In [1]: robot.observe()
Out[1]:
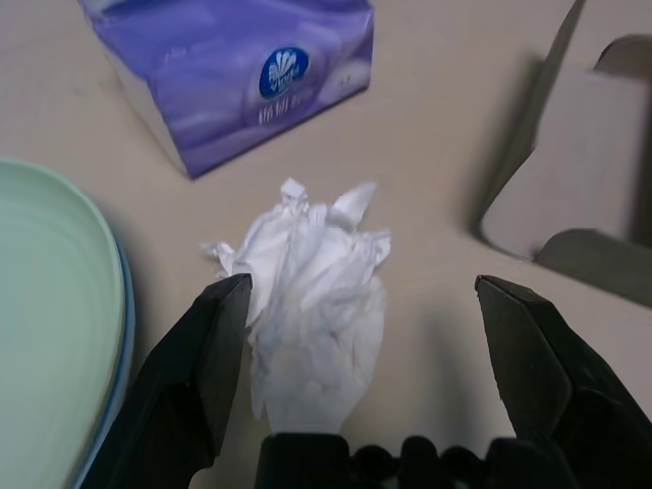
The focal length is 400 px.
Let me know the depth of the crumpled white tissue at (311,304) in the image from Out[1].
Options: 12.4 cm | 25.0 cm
12.4 cm
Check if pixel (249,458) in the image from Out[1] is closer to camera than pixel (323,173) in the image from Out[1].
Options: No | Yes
Yes
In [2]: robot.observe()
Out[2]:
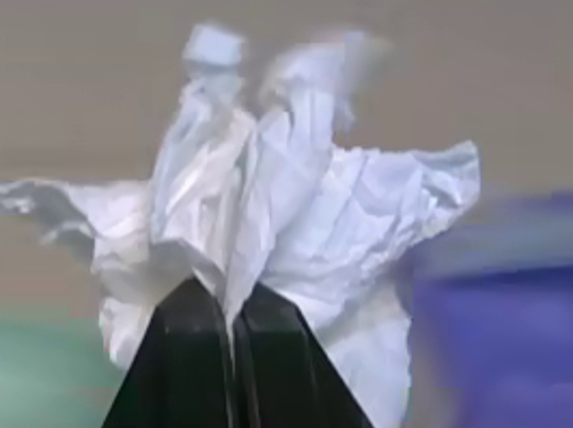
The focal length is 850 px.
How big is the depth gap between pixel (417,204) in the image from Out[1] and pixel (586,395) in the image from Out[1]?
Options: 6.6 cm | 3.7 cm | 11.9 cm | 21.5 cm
11.9 cm
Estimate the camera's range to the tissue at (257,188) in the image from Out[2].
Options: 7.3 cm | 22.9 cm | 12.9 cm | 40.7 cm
12.9 cm
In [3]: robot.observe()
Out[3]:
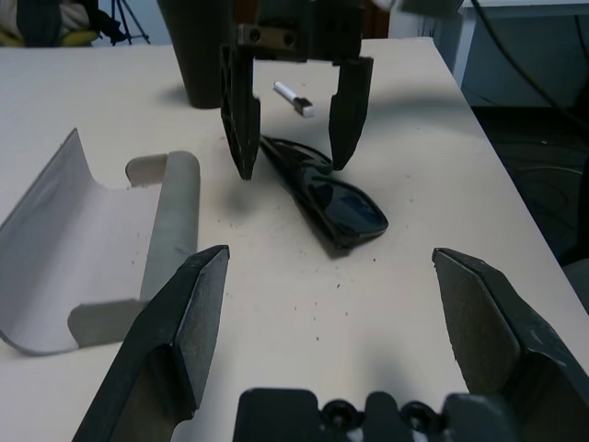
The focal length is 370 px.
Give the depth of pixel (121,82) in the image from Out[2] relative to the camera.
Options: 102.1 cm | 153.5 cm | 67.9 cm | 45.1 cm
45.1 cm
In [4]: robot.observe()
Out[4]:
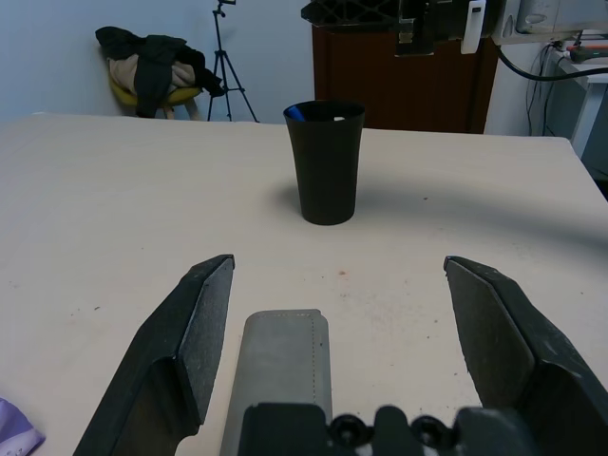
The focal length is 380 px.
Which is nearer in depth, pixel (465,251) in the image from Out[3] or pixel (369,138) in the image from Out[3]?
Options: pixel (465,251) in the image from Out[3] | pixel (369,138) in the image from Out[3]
pixel (465,251) in the image from Out[3]
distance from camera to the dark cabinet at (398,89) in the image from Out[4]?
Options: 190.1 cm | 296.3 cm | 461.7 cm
190.1 cm
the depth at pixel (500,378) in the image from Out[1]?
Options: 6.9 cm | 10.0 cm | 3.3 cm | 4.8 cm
10.0 cm
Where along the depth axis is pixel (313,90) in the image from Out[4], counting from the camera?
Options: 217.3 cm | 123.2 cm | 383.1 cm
217.3 cm
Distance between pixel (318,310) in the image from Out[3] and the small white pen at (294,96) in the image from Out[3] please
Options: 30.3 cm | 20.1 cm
30.3 cm
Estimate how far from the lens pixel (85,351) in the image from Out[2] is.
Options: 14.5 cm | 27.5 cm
27.5 cm
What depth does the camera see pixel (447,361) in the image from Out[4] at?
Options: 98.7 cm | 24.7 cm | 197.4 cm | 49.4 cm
24.7 cm
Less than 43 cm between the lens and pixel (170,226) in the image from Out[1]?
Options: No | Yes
Yes
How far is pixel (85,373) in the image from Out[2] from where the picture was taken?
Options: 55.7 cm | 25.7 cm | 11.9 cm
25.7 cm
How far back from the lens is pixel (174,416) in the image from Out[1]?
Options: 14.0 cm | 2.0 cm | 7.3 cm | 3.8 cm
7.3 cm
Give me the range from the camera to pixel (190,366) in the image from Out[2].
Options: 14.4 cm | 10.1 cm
10.1 cm
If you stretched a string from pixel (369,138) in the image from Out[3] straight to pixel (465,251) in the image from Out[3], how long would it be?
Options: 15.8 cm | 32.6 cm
15.8 cm
